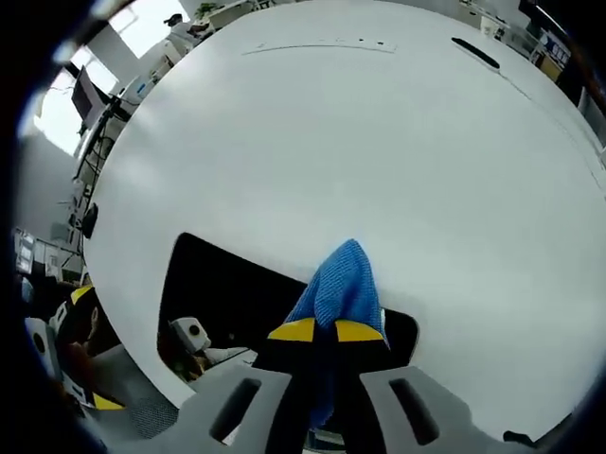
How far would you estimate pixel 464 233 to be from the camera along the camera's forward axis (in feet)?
0.425

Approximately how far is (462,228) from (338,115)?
0.522 ft

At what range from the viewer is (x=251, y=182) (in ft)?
0.580

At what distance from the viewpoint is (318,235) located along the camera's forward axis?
15.1cm

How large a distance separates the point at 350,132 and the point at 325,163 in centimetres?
4.3

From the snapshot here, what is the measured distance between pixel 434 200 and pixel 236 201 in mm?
174

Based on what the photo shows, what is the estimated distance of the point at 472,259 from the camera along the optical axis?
123mm

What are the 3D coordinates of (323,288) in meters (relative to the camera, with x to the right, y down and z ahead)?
(0.006, 0.033, 0.107)

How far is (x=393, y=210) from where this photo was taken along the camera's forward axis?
0.146 metres

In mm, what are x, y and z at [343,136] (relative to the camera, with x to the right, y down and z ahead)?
(29, -87, 172)

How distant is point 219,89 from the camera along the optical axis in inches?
9.62

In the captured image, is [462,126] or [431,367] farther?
[462,126]

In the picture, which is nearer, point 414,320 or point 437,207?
point 414,320

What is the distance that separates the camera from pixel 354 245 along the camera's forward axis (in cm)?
12.5

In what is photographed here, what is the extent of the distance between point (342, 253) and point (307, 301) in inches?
1.43

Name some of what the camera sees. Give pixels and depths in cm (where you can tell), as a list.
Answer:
- mirror (236, 303)
- cloth (337, 288): 10.7 cm

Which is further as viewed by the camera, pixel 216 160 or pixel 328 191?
pixel 216 160

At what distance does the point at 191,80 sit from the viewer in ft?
0.951
